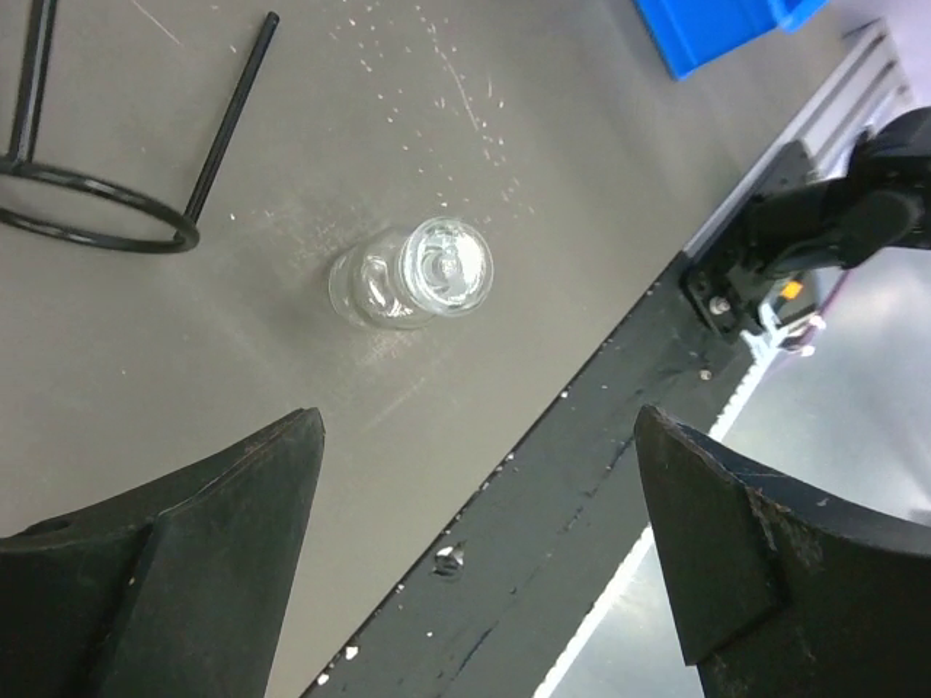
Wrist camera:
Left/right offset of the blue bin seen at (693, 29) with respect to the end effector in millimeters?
147 millimeters right
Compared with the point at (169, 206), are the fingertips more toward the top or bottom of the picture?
bottom
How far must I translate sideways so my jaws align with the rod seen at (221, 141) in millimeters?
114 millimeters left
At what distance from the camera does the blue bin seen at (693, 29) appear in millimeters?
387 millimeters
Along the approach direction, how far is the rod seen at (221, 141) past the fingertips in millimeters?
149 millimeters
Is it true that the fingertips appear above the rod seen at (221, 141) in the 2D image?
no
